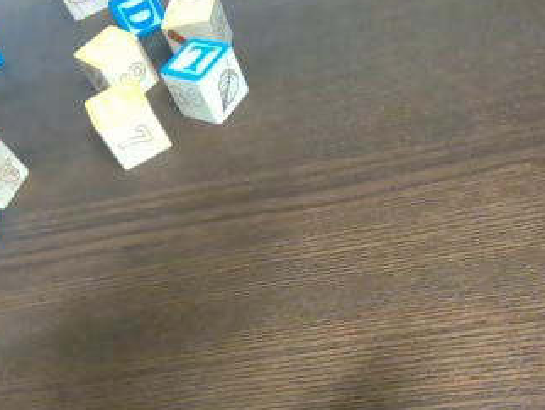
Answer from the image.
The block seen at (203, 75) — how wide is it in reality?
0.042 m
